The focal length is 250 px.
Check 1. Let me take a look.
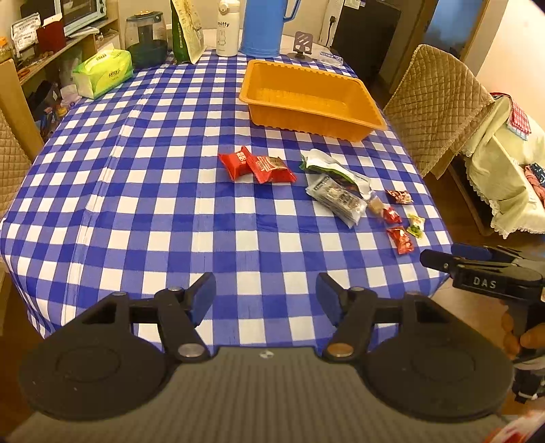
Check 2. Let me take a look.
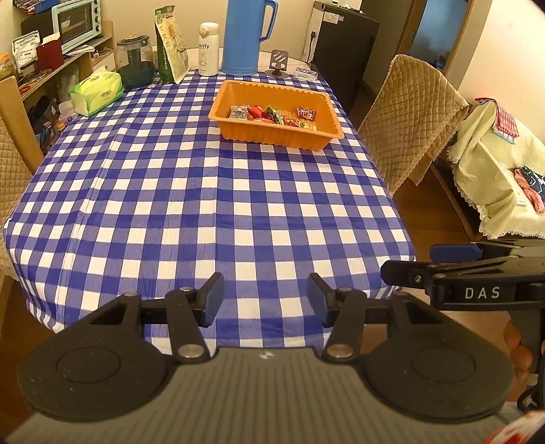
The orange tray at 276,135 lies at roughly 498 mm from the camera.
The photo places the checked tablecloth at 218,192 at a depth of 424 mm.
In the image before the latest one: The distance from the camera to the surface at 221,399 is 43 mm.
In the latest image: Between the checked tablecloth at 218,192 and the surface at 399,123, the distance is 887 mm.
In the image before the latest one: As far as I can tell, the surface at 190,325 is 71 mm from the camera.
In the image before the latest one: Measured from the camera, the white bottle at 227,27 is 571 mm away.
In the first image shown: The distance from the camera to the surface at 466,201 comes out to 1578 mm.
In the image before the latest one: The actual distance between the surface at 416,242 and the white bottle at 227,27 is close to 710 mm.
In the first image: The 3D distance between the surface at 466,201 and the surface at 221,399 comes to 2242 mm.
